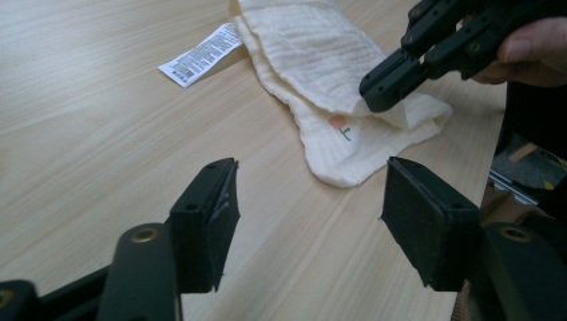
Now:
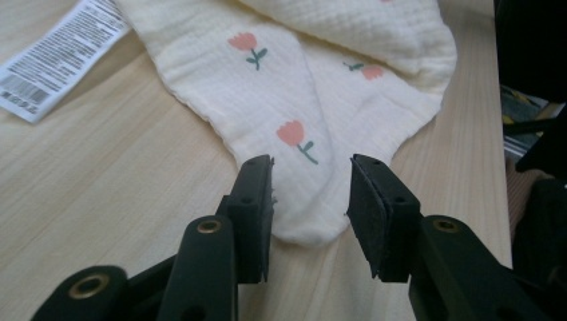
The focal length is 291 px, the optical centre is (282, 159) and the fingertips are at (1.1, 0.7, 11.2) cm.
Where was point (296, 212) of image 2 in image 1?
[330, 165]
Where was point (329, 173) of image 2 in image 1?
[356, 148]
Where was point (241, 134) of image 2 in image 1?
[307, 115]
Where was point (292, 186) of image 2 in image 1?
[331, 151]
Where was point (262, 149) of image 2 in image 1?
[318, 127]
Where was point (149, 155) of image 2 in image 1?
[245, 118]
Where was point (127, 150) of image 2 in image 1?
[234, 112]
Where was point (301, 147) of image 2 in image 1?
[342, 130]
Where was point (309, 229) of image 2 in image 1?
[337, 174]
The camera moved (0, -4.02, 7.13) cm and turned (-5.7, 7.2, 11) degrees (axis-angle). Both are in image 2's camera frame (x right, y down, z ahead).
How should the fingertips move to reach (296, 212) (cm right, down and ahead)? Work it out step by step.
In image 1: (330, 165)
Lens distortion: small
Without the rotation = (330, 165) rotated by (5.7, -7.2, -11) degrees = (291, 131)
Shift in y = 131 − 212 = -81 px
Pixels from centre = 131 − 159 = -28 px
Depth = (focal length × move down − pixels from centre × move ahead) / shift = (291 × (-4.02) − (-28) × 7.13) / (-81) = (-1169.82 − (-199.64)) / (-81) = -970.18 / (-81) = 12.0 cm
Right of the camera = (x − centre x) × depth / focal length = (296 − 282) × 12.0 / 291 = 0.6 cm
Down from the camera = (y − centre y) × depth / focal length = (212 − 159) × 12.0 / 291 = 2.2 cm
From the fingertips = (right, down, depth) − fingertips = (0.6, 2.2, 12.0) − (1.1, 0.7, 11.2) = (-0.5, 1.5, 0.8) cm
Would the fingertips close on that exact spot? maybe
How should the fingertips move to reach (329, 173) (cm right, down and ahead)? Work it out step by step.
In image 1: (356, 148)
Lens distortion: small
Without the rotation = (356, 148) rotated by (5.7, -7.2, -11) degrees = (313, 109)
Shift in y = 109 − 173 = -64 px
Pixels from centre = 109 − 159 = -50 px
Depth = (focal length × move down − pixels from centre × move ahead) / shift = (291 × (-4.02) − (-50) × 7.13) / (-64) = (-1169.82 − (-356.5)) / (-64) = -813.32 / (-64) = 12.7 cm
Right of the camera = (x − centre x) × depth / focal length = (329 − 282) × 12.7 / 291 = 2.1 cm
Down from the camera = (y − centre y) × depth / focal length = (173 − 159) × 12.7 / 291 = 0.6 cm
From the fingertips = (right, down, depth) − fingertips = (2.1, 0.6, 12.7) − (1.1, 0.7, 11.2) = (1.0, -0.1, 1.5) cm
Would the fingertips close on that exact spot? maybe
